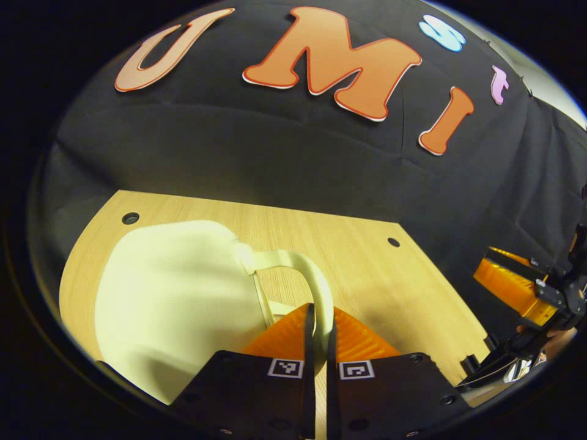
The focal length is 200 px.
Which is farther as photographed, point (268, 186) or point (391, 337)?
point (268, 186)

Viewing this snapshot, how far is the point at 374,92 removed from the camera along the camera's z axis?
38.4cm

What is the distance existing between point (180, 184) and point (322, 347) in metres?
0.653

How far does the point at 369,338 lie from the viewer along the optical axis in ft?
0.275

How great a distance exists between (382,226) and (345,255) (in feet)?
1.131

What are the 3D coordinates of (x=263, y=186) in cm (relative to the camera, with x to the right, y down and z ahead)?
(-9.7, -12.3, 61.5)

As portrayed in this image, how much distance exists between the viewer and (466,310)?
1.486ft

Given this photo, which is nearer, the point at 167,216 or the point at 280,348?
the point at 280,348

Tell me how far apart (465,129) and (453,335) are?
85.6cm

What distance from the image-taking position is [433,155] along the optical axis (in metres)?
0.555

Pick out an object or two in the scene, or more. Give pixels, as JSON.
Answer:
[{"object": "suitcase handle", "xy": [304, 272]}, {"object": "pale yellow suitcase", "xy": [175, 293]}]

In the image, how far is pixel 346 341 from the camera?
85 mm

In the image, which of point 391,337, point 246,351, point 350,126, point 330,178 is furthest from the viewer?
point 330,178

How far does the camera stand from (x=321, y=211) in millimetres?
730

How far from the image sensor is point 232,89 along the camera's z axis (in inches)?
14.02

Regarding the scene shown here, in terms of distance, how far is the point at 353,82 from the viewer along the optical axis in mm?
365

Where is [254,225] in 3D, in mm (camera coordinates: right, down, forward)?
(-128, 21, 624)

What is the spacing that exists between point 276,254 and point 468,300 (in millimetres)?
1169
